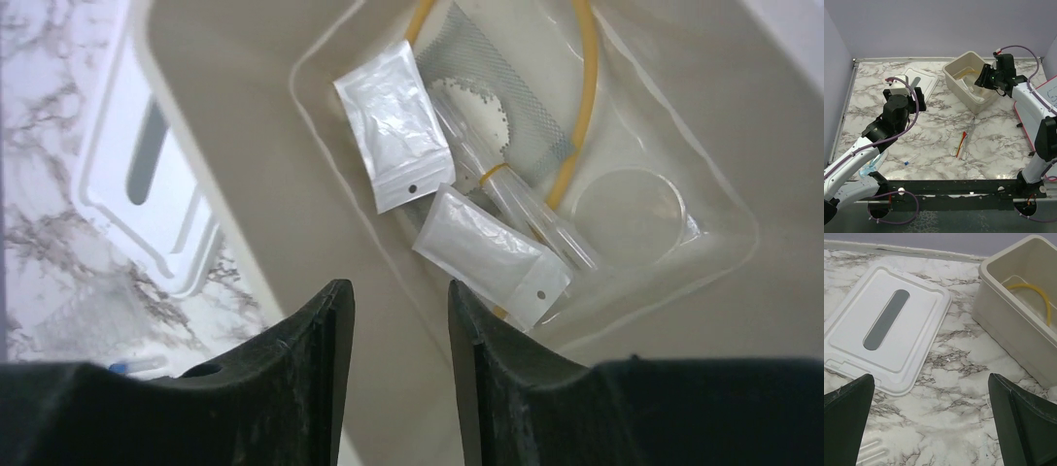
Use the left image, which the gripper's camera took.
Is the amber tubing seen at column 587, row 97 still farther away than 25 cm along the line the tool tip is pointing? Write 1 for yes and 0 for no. 0
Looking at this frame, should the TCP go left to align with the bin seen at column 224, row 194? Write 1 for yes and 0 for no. 1
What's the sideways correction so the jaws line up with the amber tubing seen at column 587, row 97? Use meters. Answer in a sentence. I need to move sideways to line up with the amber tubing seen at column 587, row 97, and the move is 0.10 m to the right.
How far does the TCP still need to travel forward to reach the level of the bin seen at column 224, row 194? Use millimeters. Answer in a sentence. Only counting the approach direction, the bin seen at column 224, row 194 is forward of the fingertip plane by 62 mm.
